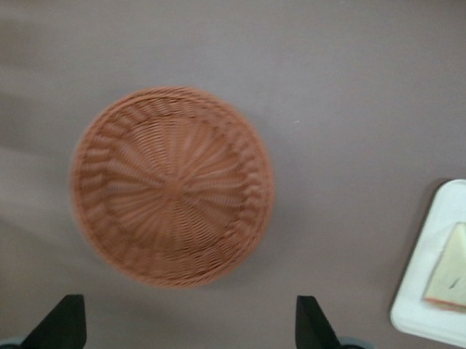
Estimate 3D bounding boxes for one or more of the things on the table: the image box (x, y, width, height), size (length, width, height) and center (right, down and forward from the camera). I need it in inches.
- round wicker basket: [71, 87, 203, 201], [11.2, 11.1, 2.2], [-3.5, 0.8, 21.3] in

